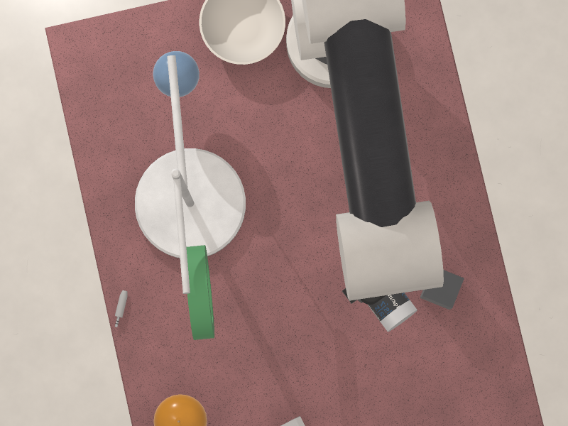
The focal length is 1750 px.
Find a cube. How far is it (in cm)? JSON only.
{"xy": [445, 292], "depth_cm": 226.8}
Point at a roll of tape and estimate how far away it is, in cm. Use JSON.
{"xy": [199, 294], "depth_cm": 199.9}
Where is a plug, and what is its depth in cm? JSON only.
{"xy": [121, 306], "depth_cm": 229.8}
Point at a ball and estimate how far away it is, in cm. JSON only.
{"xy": [183, 70], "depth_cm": 223.3}
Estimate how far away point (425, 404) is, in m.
2.295
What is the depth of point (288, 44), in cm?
231.1
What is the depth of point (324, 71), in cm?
230.6
